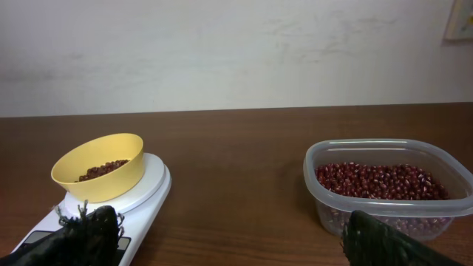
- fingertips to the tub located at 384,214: 18.9 cm.
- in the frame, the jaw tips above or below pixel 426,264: Above.
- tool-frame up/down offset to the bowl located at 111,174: Down: 9.6 cm.
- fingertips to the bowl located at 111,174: 24.8 cm.
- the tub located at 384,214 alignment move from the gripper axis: Right: 13.7 cm / down: 8.8 cm.
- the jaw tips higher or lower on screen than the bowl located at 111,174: Lower.
